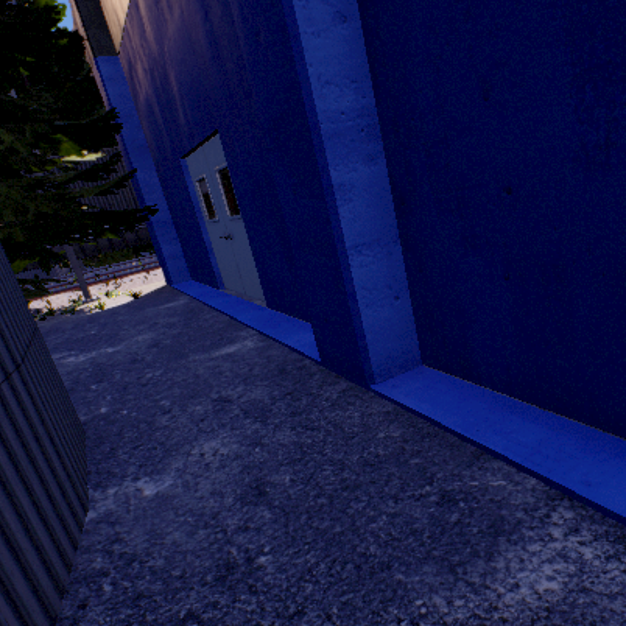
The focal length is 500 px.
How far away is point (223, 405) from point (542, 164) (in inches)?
122

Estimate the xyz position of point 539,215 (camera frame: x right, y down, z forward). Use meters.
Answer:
(1.17, -0.49, 2.48)

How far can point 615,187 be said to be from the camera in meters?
2.06

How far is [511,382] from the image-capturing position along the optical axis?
119 inches

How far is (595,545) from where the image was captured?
1806mm

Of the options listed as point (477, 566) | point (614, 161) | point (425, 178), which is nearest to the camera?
point (477, 566)

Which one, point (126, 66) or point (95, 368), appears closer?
point (95, 368)

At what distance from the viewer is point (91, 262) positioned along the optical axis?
87.6 ft

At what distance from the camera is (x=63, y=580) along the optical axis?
2479 mm

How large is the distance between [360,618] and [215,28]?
6.07 meters

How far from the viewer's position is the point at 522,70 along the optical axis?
7.72 ft

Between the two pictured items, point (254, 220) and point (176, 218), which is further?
point (176, 218)

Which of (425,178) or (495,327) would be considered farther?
(425,178)

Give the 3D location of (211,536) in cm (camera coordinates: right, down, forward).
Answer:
(-52, 116, 257)

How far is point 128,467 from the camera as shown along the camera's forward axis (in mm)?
3612

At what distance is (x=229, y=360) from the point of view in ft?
18.4

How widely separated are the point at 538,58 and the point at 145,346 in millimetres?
6195

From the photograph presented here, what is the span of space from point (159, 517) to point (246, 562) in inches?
31.7

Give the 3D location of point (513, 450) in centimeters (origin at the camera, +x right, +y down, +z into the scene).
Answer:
(108, 74, 251)

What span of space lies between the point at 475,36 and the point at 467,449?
2.18m

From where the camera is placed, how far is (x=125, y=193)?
19152 millimetres

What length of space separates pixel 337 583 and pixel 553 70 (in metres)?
2.42

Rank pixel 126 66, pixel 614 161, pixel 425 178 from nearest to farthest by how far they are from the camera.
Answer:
pixel 614 161 < pixel 425 178 < pixel 126 66
